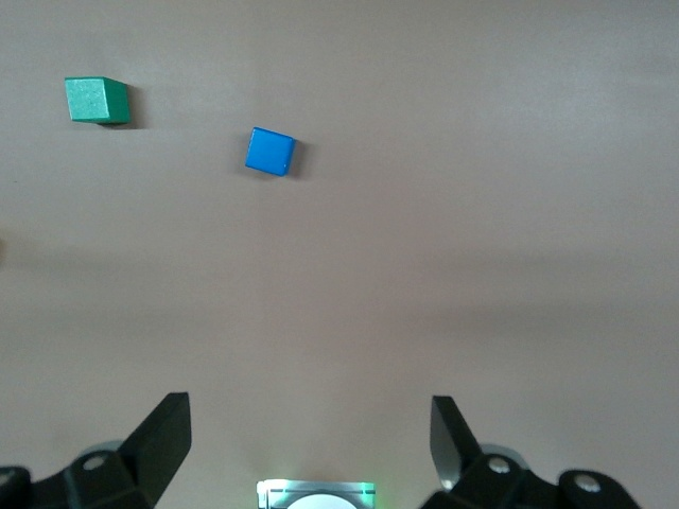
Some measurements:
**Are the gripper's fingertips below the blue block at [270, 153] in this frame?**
Yes

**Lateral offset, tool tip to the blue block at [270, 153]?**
Left 75 mm

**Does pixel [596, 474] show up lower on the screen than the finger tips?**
Yes

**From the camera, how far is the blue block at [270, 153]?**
About 506 mm

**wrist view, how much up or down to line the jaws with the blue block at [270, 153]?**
Up 146 mm

